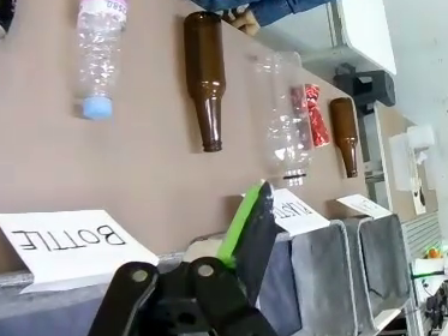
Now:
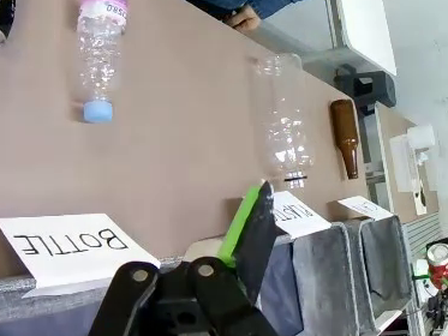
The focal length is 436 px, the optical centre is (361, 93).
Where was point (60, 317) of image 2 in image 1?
[57, 313]
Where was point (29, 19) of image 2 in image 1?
[30, 15]
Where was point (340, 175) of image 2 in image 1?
[339, 174]
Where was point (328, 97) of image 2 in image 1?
[327, 96]
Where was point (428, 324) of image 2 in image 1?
[426, 324]
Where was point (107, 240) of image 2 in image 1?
[105, 236]
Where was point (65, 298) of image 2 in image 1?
[62, 294]
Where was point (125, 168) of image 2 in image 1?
[124, 165]
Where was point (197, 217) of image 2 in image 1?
[196, 214]
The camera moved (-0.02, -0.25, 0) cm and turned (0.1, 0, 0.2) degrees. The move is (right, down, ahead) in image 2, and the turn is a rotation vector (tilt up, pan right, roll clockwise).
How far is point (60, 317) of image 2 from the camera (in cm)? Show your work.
Match in image 1: (57, 313)
Lens distortion: too large to triangulate
Depth by eye ≈ 29.9 cm
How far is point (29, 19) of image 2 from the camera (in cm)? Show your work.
Match in image 1: (30, 15)
Lens distortion: too large to triangulate
Depth by eye ≈ 34.9 cm
